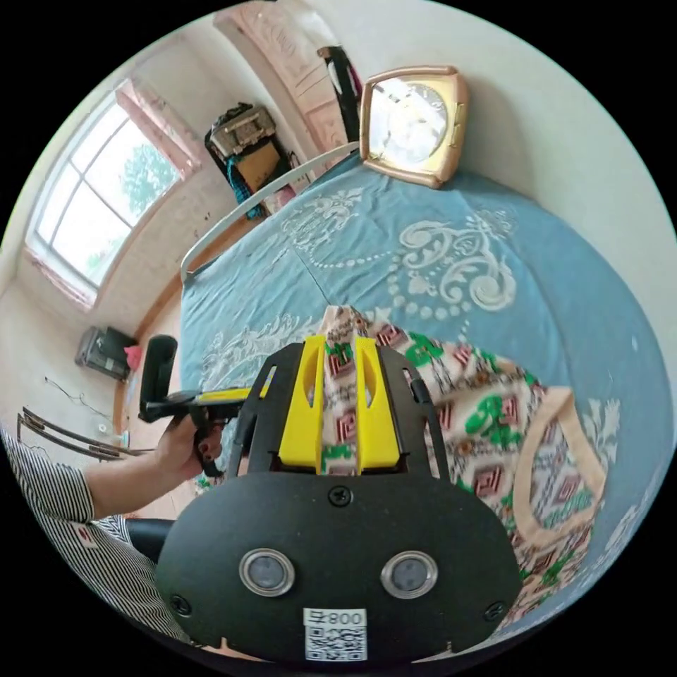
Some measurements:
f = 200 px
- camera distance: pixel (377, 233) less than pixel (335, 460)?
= no
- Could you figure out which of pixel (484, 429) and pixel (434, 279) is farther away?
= pixel (434, 279)
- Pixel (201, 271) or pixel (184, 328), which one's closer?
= pixel (184, 328)
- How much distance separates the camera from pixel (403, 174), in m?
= 0.422
